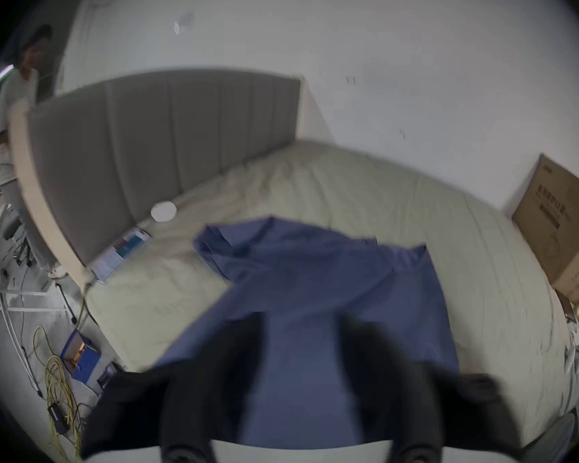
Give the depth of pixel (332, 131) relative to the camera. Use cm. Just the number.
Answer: 100.7
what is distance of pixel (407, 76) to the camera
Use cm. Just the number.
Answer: 64.7
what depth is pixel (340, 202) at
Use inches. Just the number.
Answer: 20.1
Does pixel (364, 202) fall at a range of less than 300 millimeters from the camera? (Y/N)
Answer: N
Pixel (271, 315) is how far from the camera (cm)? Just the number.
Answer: 25.2
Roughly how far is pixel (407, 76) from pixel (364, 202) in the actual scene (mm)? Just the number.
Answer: 798
